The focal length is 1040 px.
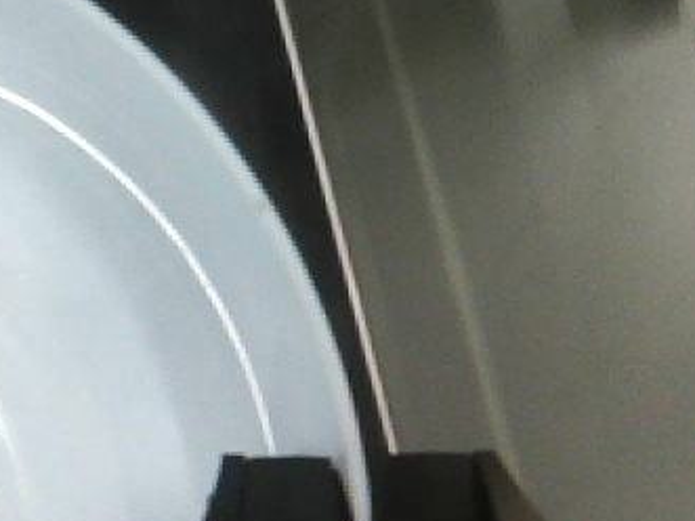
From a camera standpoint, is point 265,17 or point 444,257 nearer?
point 265,17

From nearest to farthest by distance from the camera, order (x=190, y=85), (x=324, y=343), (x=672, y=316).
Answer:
(x=324, y=343) → (x=190, y=85) → (x=672, y=316)

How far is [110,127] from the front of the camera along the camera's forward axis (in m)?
0.15

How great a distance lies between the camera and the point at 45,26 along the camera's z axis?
5.72 inches

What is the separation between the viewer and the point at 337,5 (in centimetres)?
101.1

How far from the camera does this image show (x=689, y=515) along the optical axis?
991 millimetres

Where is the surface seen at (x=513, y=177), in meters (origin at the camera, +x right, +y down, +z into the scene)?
(0.159, -0.080, 0.998)

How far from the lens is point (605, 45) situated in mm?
993

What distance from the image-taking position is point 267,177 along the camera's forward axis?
166mm

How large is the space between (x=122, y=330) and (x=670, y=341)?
88.9 centimetres

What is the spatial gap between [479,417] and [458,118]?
28.9cm

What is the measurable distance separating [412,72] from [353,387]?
2.817ft

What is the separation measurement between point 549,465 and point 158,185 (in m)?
0.90

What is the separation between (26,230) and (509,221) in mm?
877

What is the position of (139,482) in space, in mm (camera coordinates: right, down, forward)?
(-30, 31, 148)

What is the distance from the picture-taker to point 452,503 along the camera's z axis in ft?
0.35

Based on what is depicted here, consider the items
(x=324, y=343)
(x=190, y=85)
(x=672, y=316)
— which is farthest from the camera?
(x=672, y=316)

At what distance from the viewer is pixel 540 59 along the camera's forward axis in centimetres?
102.1

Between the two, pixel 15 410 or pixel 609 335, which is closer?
pixel 15 410

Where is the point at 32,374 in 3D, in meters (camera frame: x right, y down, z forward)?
(-0.045, 0.016, 0.149)

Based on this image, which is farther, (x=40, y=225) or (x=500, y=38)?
(x=500, y=38)

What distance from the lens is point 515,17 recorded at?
1.02 m

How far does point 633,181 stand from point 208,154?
88.5 centimetres
